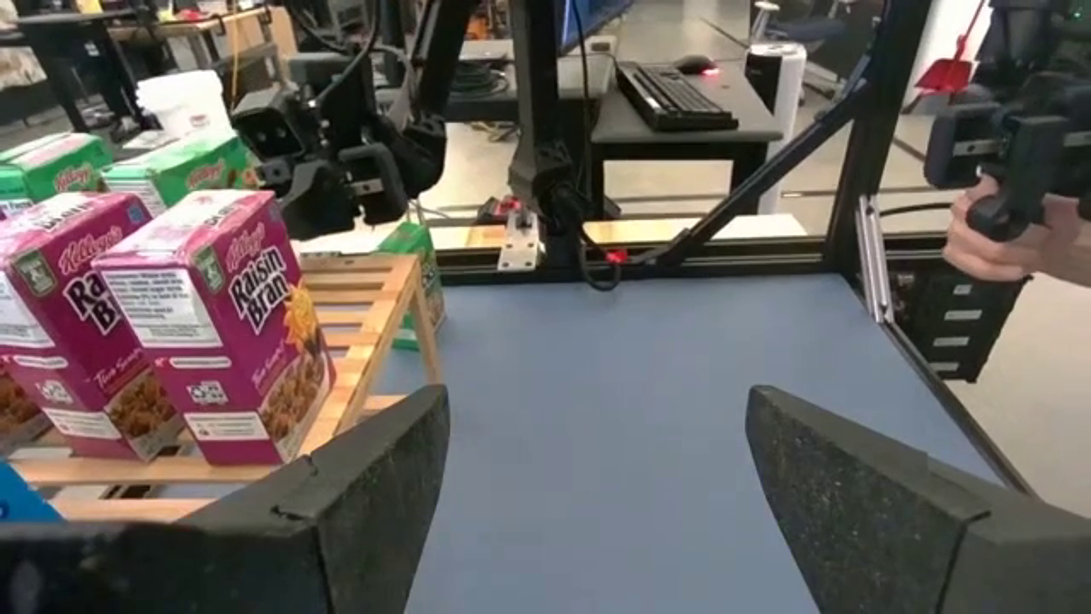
> The pink Raisin Bran box located at (202, 272) is fixed in place. Closer to the camera or farther from it: which way does the green cereal box located at (55, 164) have to go to reach it? Return JSON.
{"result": "closer"}
> Which way does the green cereal box located at (55, 164) have to go in the picture to reach the pink Raisin Bran box located at (202, 272)? Up or down? Return JSON.
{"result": "down"}
> Direction in the image for moving the green cereal box located at (55, 164) to the pink cereal box located at (74, 359)? Answer up or down. Return JSON.
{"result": "down"}
